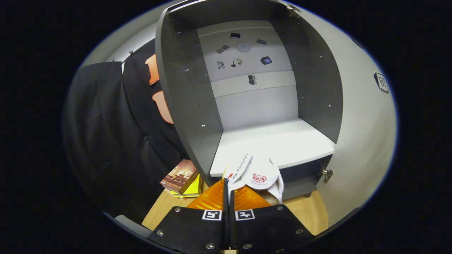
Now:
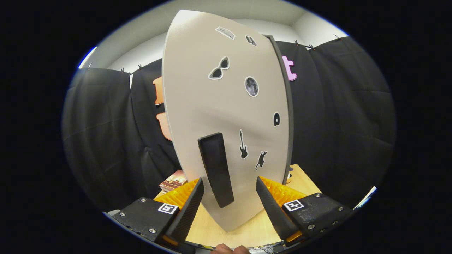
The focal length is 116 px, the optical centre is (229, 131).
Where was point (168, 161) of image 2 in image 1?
[173, 148]
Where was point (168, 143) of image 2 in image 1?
[169, 127]
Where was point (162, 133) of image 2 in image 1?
[161, 116]
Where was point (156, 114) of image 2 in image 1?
[152, 94]
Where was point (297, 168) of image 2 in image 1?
hidden
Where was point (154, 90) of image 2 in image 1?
[147, 70]
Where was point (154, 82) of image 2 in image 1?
[146, 61]
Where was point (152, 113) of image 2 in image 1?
[147, 95]
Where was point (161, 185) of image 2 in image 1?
[162, 182]
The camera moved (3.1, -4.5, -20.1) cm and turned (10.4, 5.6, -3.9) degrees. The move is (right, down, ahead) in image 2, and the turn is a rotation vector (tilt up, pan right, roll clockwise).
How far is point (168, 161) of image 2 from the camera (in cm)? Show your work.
In image 1: (173, 148)
Lens distortion: too large to triangulate
Depth by eye ≈ 94.4 cm
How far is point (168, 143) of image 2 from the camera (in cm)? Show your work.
In image 1: (169, 127)
Lens distortion: too large to triangulate
Depth by eye ≈ 89.1 cm
